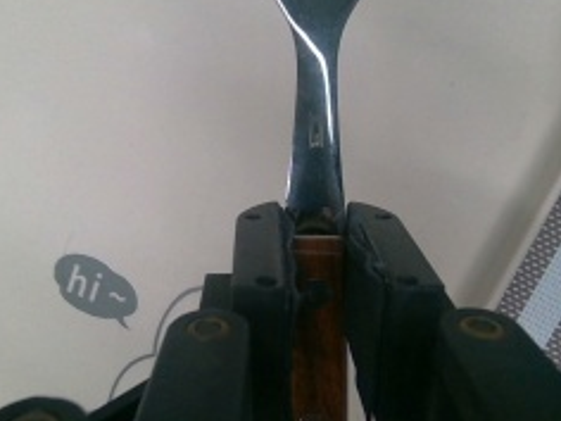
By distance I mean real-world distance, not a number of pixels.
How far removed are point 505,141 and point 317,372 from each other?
108 mm

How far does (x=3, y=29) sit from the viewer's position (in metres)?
0.180

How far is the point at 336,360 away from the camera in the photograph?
0.286ft

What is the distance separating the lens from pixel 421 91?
0.163m

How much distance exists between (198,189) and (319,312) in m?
0.095

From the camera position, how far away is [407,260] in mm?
80

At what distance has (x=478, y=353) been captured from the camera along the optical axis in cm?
6.3

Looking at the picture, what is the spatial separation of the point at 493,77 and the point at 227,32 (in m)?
0.086

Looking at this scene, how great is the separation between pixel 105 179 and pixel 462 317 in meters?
0.137

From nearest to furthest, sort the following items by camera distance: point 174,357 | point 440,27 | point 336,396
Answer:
point 174,357
point 336,396
point 440,27

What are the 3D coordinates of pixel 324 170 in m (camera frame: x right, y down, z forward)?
(0.008, -0.007, 0.095)

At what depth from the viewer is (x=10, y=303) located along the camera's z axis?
181 mm

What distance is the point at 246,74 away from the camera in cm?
17.0

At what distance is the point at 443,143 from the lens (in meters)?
0.163

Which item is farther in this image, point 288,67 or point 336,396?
point 288,67

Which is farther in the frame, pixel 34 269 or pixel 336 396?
pixel 34 269

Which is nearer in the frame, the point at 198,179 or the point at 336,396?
the point at 336,396

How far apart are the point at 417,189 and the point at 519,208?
30 mm

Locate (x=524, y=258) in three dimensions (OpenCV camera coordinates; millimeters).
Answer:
(76, 15, 163)

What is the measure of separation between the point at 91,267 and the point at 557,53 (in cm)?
16.5

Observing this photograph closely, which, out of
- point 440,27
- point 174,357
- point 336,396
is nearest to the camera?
point 174,357

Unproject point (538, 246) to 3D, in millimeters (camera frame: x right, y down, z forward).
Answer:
(80, 11, 163)

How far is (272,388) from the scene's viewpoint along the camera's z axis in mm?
74
